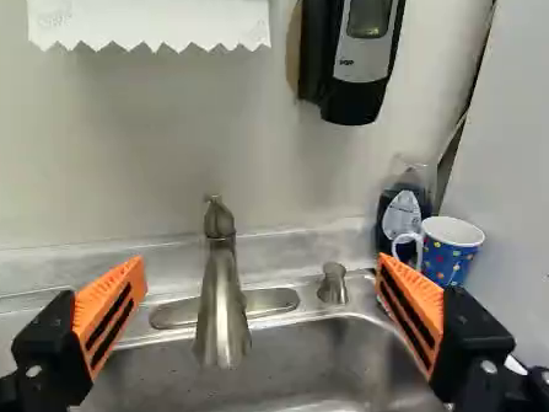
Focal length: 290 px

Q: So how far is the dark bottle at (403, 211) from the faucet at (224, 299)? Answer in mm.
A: 395 mm
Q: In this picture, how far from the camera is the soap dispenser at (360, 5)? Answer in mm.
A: The depth is 359 mm.
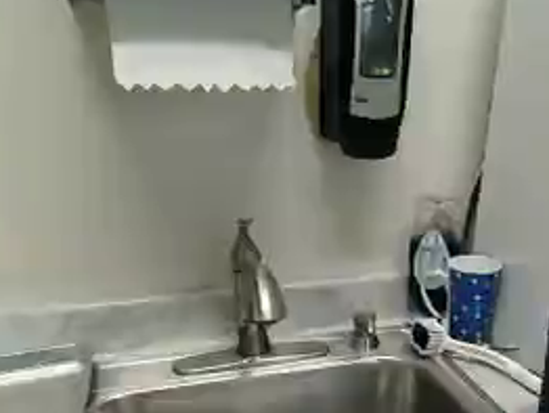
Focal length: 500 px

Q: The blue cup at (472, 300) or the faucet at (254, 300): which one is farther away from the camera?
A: The blue cup, I'd say.
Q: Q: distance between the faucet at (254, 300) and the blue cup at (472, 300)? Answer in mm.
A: About 408 mm apart.
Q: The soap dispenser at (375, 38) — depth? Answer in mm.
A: I'd estimate 758 mm.
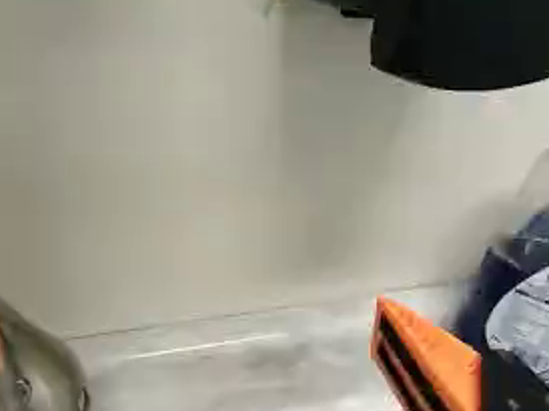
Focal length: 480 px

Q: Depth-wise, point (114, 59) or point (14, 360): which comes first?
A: Point (14, 360), by the look of it.
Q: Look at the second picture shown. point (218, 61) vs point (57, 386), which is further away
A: Probably point (57, 386).
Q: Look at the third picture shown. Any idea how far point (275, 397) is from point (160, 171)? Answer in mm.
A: Somewhere around 231 mm.
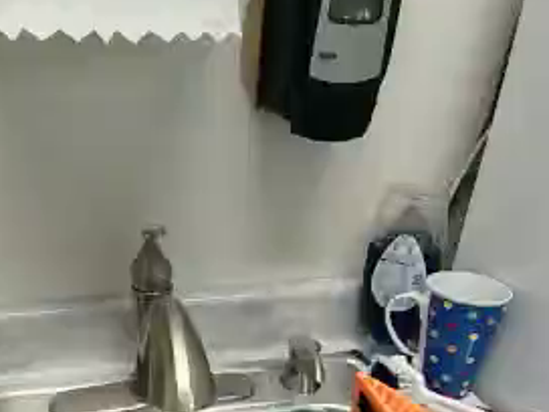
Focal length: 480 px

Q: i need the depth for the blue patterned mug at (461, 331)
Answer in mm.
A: Approximately 613 mm.
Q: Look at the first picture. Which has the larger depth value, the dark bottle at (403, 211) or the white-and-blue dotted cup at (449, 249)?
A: The dark bottle is deeper.
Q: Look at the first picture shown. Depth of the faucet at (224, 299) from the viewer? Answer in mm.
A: That's 277 mm.
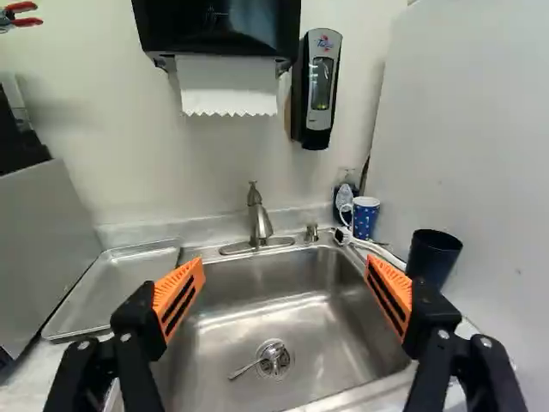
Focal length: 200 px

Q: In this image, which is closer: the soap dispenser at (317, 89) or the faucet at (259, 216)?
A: Should be the faucet.
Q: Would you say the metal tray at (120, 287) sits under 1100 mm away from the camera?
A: Yep
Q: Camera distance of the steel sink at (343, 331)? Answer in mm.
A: Around 634 mm.
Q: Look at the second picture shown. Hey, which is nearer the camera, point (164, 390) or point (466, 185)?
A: Point (164, 390) is closer to the camera.
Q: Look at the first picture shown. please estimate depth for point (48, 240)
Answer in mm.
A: About 504 mm from the camera.
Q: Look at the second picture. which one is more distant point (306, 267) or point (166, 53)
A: Point (306, 267) is deeper.
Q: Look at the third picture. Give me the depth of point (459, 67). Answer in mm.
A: Roughly 207 mm from the viewpoint.
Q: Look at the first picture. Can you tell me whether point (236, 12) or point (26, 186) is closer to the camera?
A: Point (236, 12) sits closer.
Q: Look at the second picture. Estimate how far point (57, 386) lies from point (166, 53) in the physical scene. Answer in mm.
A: Straight line: 520 mm.
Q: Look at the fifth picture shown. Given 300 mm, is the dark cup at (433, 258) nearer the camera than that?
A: Nope
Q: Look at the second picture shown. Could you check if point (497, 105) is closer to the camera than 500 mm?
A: Nope
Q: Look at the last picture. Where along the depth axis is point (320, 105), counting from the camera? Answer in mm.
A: It's roughly 583 mm from the lens.
